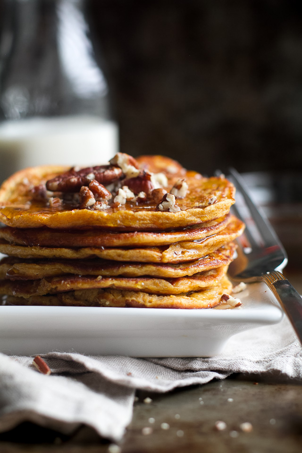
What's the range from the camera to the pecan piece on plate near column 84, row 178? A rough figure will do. 0.31 metres
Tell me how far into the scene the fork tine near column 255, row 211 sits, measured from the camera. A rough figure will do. 0.37 metres
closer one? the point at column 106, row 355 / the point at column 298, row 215 The point at column 106, row 355
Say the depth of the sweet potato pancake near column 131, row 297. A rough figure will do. 0.28 metres
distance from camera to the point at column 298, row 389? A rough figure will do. 0.26 metres
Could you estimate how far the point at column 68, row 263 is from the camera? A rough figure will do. 0.28 metres
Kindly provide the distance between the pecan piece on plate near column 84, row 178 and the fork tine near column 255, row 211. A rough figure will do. 0.10 metres
